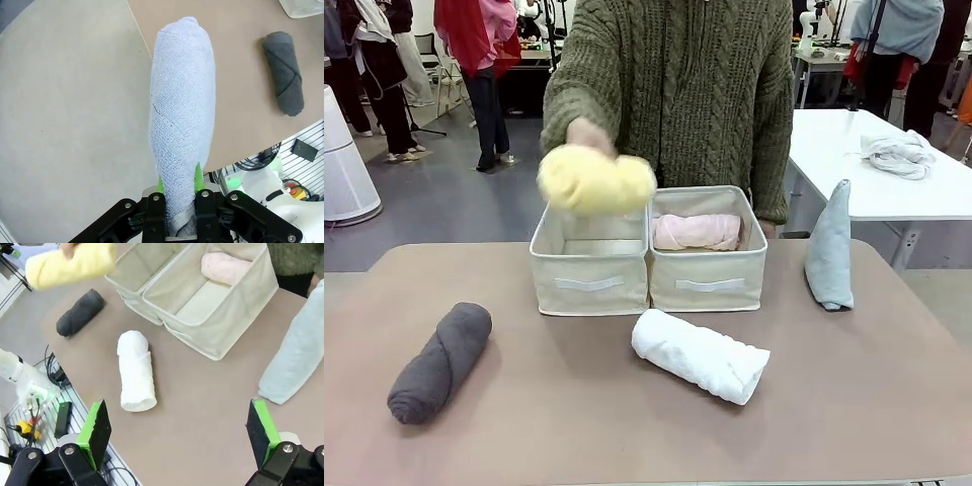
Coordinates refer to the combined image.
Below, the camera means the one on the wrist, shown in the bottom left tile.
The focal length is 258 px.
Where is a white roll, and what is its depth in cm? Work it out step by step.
Pixel: (138, 380)
Edges: (119, 372), (152, 370)
Size in the image = √((152 − 119)² + (372 − 370)²) = 33 px
True size ≈ 8.1 cm
Distance from the camera = focal length × true size / size in the image = 258 × 8.1 / 33 = 63.3 cm
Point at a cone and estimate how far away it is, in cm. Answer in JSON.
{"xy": [298, 346], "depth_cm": 42.7}
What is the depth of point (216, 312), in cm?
51.8
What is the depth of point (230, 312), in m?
0.545
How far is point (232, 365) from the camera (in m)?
0.591
